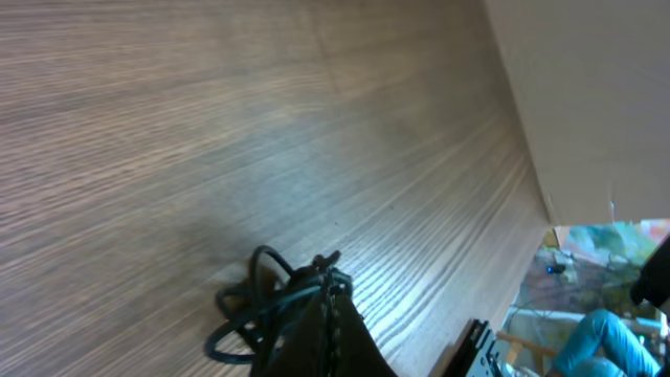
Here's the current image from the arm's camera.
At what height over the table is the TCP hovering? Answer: 17.3 centimetres
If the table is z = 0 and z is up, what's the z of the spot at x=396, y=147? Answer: 0.0 centimetres
